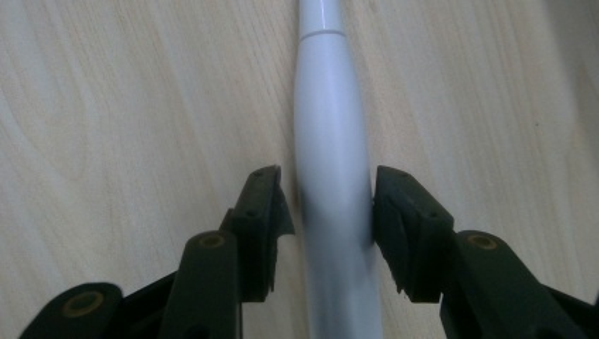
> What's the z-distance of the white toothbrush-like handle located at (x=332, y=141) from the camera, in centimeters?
Roughly 9 centimeters.
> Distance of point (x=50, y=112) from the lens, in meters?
Roughly 0.12 meters.
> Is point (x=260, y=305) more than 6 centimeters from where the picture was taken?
Yes.
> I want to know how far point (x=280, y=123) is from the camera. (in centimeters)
Roughly 12 centimeters.
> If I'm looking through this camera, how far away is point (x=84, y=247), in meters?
Roughly 0.12 meters.
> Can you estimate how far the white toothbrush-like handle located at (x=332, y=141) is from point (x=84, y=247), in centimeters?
Roughly 11 centimeters.
